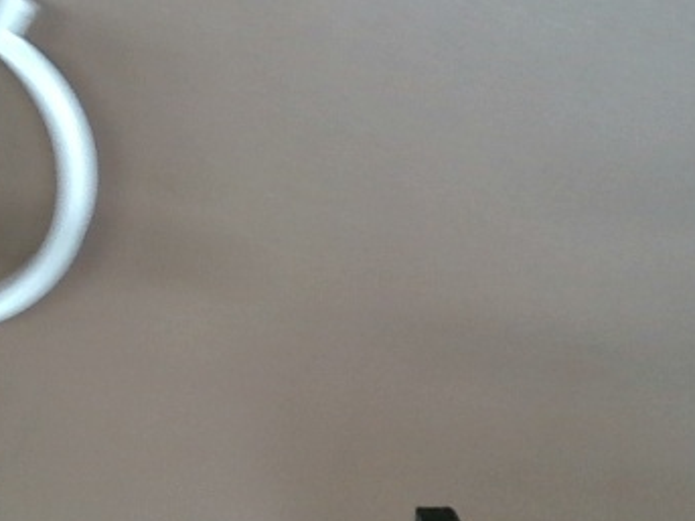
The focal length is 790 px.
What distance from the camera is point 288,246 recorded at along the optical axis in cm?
41.2

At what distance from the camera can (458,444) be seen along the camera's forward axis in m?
0.474

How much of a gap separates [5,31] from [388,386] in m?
0.274

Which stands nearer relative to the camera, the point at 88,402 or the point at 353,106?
the point at 353,106

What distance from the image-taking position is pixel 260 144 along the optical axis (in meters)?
0.391

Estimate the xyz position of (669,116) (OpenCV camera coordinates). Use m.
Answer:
(0.165, -0.075, 0.428)

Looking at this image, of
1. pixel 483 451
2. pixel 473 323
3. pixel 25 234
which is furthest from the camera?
pixel 483 451

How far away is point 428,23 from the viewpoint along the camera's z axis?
1.271ft

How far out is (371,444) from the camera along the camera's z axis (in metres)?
0.464

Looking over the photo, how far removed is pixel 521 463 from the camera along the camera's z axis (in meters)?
0.487

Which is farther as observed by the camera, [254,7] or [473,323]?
[473,323]

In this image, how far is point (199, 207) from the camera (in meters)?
0.395

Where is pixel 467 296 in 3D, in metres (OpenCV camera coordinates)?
(0.063, 0.020, 0.442)

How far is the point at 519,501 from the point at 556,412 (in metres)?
0.063

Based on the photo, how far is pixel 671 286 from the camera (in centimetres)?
46.3

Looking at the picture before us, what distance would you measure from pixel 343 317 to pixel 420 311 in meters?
0.042

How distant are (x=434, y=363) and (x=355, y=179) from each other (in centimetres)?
11.8

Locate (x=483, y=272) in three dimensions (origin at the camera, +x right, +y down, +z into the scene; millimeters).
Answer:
(72, 6, 439)

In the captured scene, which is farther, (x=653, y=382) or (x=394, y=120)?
(x=653, y=382)

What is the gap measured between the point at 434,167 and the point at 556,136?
0.212 ft

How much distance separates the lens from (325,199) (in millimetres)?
407

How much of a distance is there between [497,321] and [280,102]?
17.2 centimetres

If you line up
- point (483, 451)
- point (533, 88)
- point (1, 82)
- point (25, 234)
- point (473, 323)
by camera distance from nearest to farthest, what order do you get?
point (1, 82) < point (25, 234) < point (533, 88) < point (473, 323) < point (483, 451)
